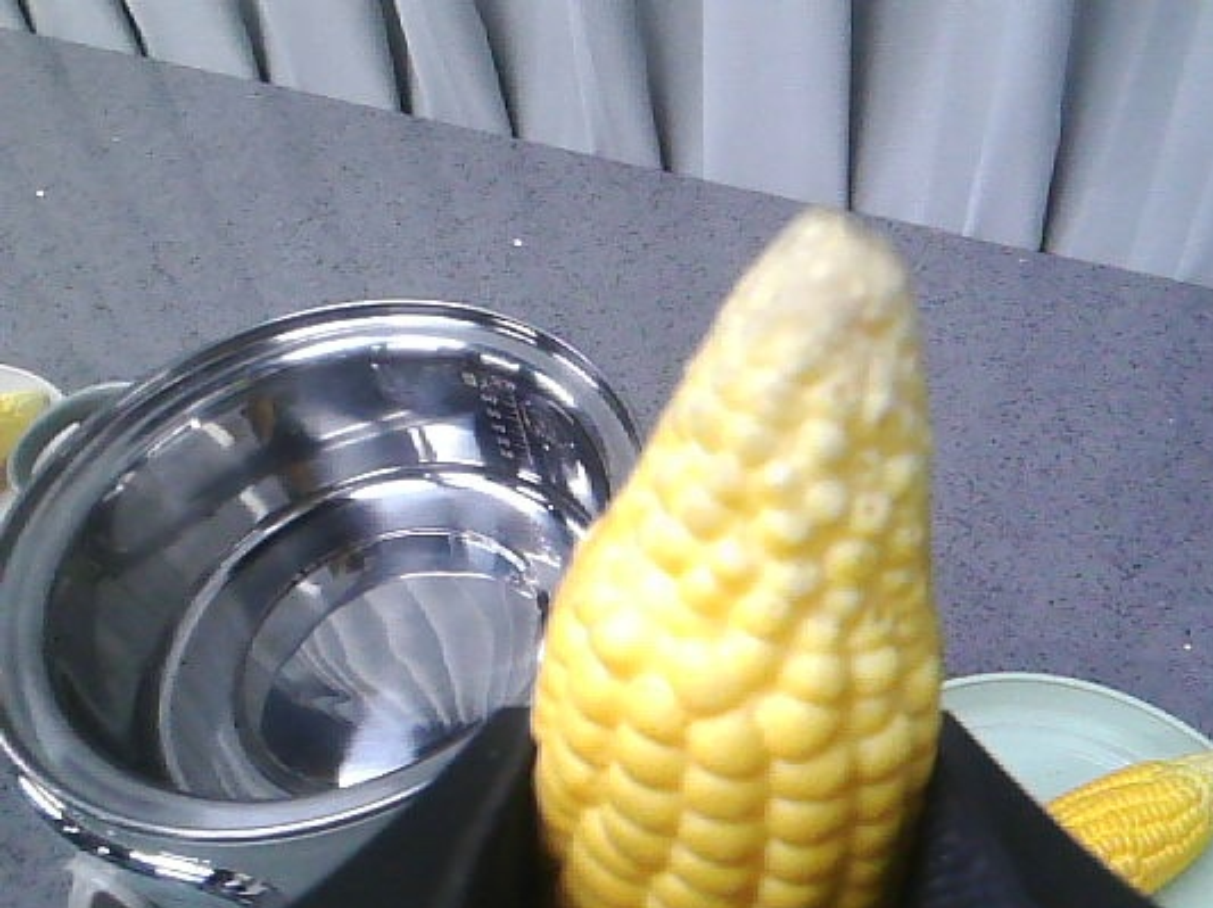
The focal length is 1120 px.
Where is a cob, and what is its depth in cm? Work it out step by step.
Position in the image: (736, 715)
Edge pixels: (545, 641), (938, 674)
Span in pixels = sqrt((938 - 545)**2 + (674 - 641)**2) = 394 px
Actual span ~ 3.5 cm
Depth = focal length * actual span / span in pixels = 1120 * 3.5 / 394 = 9.9 cm
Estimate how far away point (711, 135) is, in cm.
73.6
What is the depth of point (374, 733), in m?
0.480
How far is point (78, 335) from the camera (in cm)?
67.6
